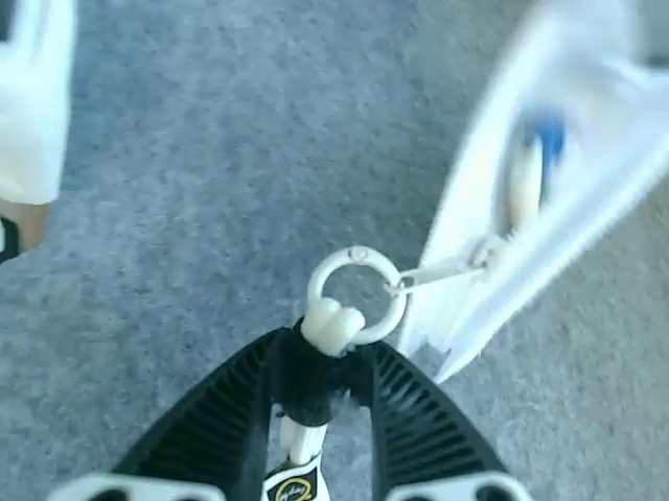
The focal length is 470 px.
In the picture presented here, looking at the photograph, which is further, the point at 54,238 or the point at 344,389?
the point at 54,238

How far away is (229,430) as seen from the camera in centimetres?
8.9

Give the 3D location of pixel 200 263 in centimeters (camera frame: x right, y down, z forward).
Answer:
(-6.4, 0.5, 20.4)

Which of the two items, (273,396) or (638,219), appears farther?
(638,219)

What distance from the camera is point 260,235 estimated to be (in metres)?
0.222

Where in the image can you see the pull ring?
[354,281]

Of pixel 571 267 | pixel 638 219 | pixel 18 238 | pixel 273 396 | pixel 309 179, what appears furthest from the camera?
pixel 638 219

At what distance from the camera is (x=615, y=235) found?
36.7 centimetres

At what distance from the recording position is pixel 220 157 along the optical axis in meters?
0.225

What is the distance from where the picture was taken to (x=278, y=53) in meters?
0.264

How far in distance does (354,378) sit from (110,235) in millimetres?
131

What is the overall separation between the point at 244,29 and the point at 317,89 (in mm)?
50

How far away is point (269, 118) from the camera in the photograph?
0.807 feet

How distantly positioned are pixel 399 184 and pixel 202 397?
0.203 m

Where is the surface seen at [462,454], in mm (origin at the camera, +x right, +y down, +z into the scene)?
(20, 35, 82)

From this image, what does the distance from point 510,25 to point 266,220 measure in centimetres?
30.1

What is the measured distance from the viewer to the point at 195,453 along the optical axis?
0.081 metres

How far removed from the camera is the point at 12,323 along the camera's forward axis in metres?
0.166
